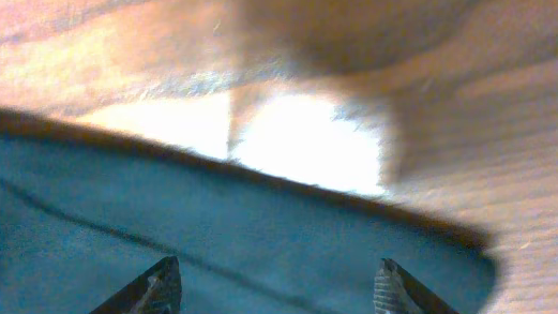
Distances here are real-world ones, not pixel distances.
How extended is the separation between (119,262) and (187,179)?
55 mm

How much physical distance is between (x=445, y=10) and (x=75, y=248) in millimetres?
160

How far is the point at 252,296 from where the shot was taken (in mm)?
143

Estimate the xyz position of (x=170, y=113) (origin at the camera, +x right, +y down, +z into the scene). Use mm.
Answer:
(-35, -14, 112)

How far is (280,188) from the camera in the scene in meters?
0.119

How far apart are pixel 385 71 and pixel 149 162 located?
8.3 centimetres

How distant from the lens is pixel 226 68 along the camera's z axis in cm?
10.3

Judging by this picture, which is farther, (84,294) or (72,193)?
(84,294)

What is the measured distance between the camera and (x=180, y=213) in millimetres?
129

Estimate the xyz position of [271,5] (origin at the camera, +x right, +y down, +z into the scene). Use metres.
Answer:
(-0.002, -0.041, 0.094)

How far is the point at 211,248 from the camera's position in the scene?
0.441 ft

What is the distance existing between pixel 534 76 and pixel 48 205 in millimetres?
172

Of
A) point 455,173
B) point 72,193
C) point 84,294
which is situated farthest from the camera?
point 84,294

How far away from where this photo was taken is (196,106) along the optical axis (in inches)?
4.33

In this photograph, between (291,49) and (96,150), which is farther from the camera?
(96,150)

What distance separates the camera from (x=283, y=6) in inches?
3.71

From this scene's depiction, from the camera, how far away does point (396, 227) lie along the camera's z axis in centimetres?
11.9

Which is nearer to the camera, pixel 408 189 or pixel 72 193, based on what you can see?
pixel 408 189

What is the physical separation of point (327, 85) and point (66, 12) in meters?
0.081

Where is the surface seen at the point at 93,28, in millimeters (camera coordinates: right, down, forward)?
(-56, -39, 104)

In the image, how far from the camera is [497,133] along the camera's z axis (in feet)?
0.329

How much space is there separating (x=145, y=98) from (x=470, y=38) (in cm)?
9.6

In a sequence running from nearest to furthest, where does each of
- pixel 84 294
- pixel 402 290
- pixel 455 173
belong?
pixel 402 290 < pixel 455 173 < pixel 84 294
